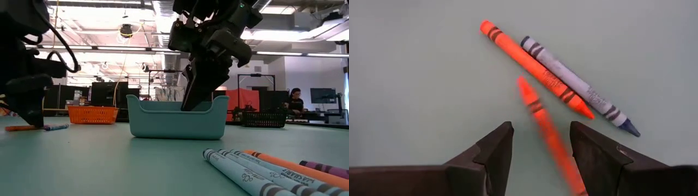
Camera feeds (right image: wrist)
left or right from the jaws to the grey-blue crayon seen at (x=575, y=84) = right
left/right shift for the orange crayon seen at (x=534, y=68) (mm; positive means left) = 4
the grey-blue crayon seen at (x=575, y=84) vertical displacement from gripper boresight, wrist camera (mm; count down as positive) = -29
